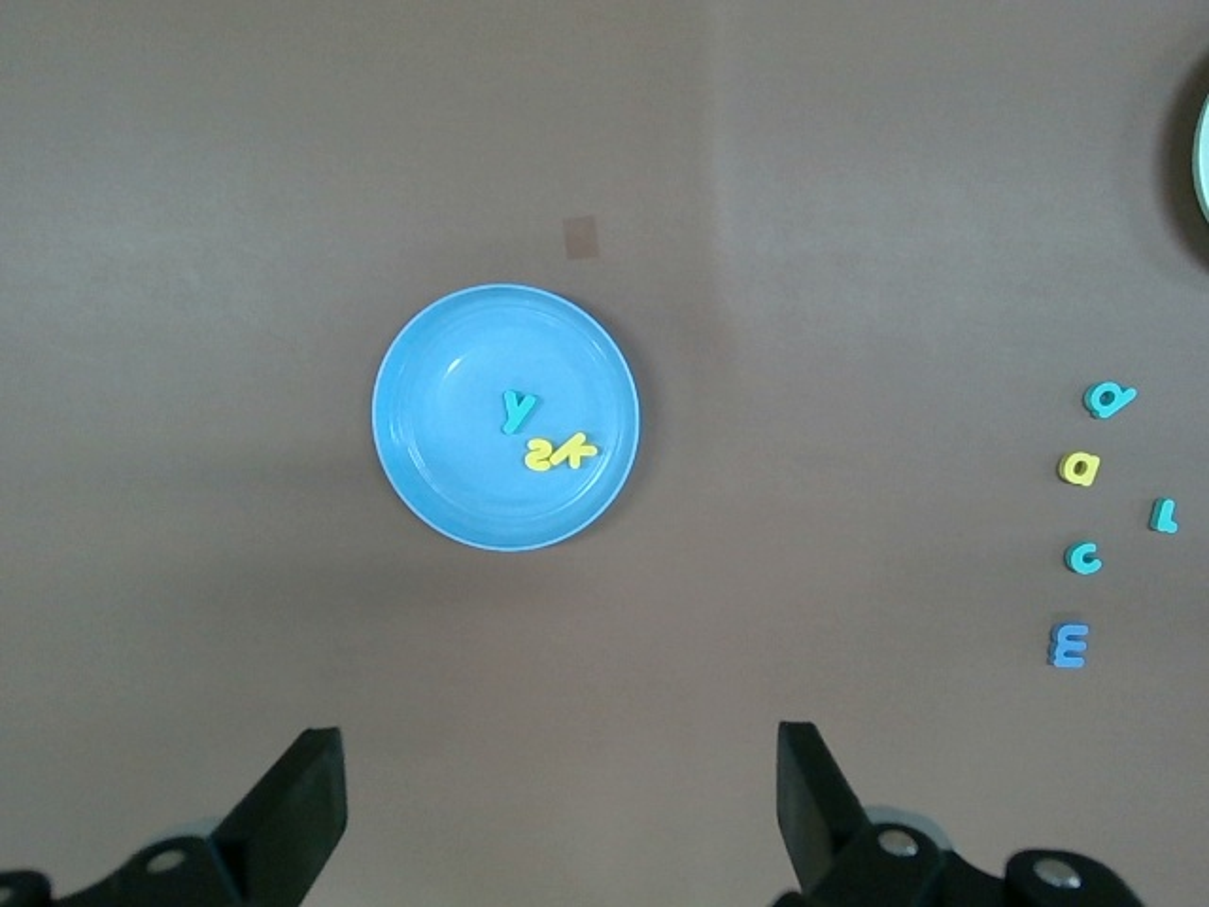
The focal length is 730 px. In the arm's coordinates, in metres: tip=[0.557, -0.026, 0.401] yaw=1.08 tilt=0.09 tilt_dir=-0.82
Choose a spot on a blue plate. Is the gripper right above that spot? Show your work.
Blue plate: at (480, 344)
Where the gripper would land: (612, 452)
Error right in the image ~ -0.097 m
Error up in the image ~ 0.083 m
Image right, in the arm's axes = (cos(yaw), sin(yaw)) = (cos(1.08), sin(1.08)) = (0.471, 0.882)
Image up, in the arm's axes = (-sin(yaw), cos(yaw)) = (-0.882, 0.471)
Move = error right * image right + error up * image up = -0.097 * (0.471, 0.882) + 0.083 * (-0.882, 0.471) = (-0.119, -0.046) m
Goal = tip + move = (0.557, -0.026) + (-0.119, -0.046) = (0.438, -0.072) m
Length of the move = sqrt((-0.119)**2 + (-0.046)**2) = 0.128 m
Lined up (within 0.02 m)? 0.128 >= 0.02, so no
